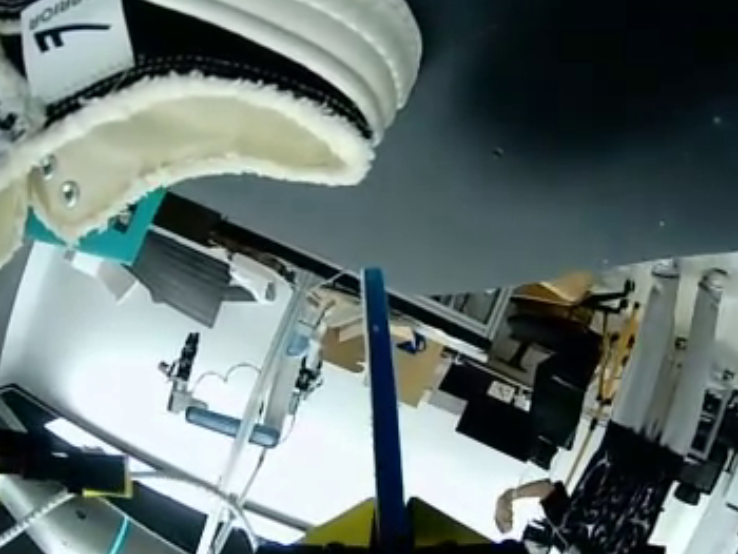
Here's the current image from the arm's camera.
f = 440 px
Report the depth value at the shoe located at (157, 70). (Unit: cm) It's 9.5cm away.
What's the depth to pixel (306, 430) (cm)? That's 320.8cm.
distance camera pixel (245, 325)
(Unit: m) Around 3.333m.
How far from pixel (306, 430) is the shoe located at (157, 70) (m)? Roughly 3.370m.
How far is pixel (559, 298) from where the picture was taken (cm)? About 204.4cm from the camera.
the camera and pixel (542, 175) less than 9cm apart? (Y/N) N
